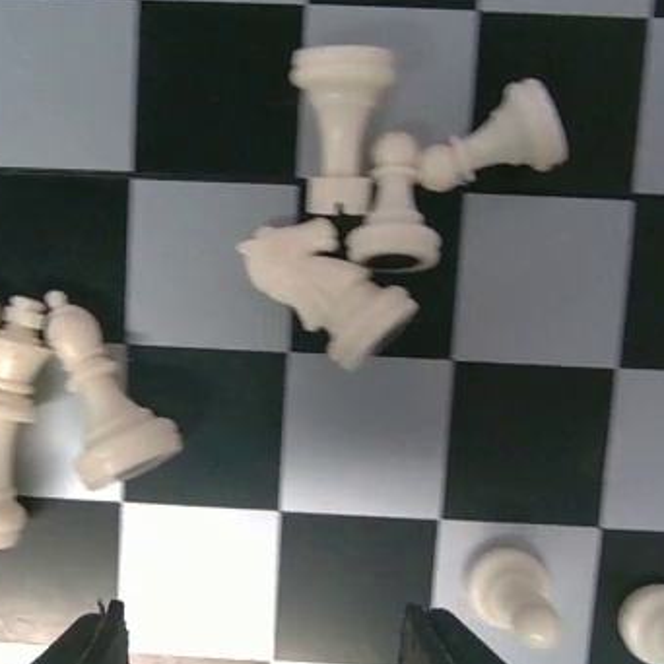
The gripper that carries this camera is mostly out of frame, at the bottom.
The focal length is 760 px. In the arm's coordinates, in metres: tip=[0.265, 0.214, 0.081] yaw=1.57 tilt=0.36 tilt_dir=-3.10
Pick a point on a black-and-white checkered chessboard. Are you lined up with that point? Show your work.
Black-and-white checkered chessboard: at (59, 101)
Going straight down, the gripper lands at: (267, 529)
Gap right in the image: about -0.040 m
Gap up in the image: about 0.082 m
Image right, in the arm's axes = (cos(yaw), sin(yaw)) = (cos(1.57), sin(1.57)) = (0.001, 1.000)
Image up, in the arm's axes = (-sin(yaw), cos(yaw)) = (-1.000, 0.001)
Move = gap right * image right + gap up * image up = -0.040 * (0.001, 1.000) + 0.082 * (-1.000, 0.001) = (-0.082, -0.040) m
New position = tip + move = (0.265, 0.214) + (-0.082, -0.040) = (0.183, 0.174) m
Distance to move = sqrt((-0.082)^2 + (-0.040)^2) = 0.091 m
Lined up (within 0.02 m)? 0.091 >= 0.02, so no
